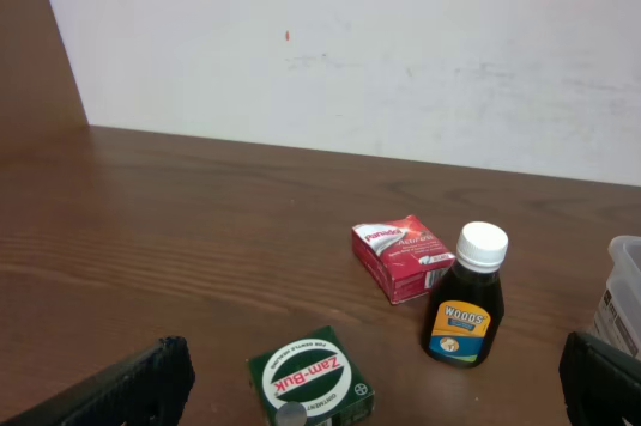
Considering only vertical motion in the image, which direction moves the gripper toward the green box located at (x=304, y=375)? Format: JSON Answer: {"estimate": "down"}
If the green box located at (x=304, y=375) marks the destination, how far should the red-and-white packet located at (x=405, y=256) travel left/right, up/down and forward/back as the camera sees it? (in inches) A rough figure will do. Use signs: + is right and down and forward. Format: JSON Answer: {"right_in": -3, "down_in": 3, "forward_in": -4}
